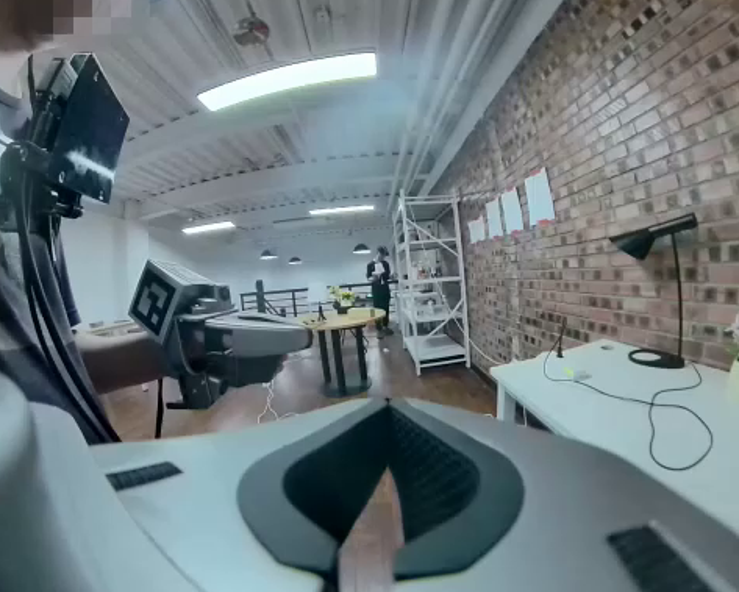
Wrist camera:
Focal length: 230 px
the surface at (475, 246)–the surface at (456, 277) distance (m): 0.44
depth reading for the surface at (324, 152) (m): 3.12
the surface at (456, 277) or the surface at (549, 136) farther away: surface at (456, 277)
